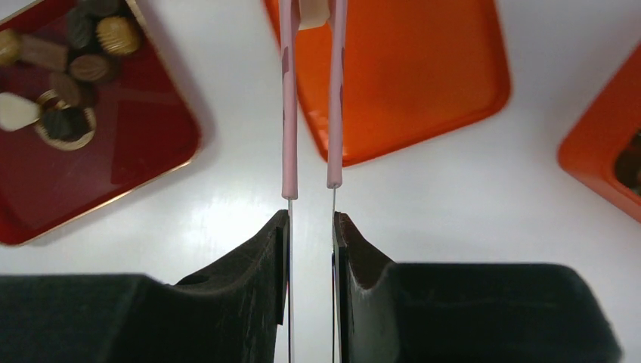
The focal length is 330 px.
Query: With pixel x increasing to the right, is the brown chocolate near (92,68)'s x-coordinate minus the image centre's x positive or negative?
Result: Negative.
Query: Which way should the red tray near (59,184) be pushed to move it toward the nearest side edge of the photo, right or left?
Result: Left.
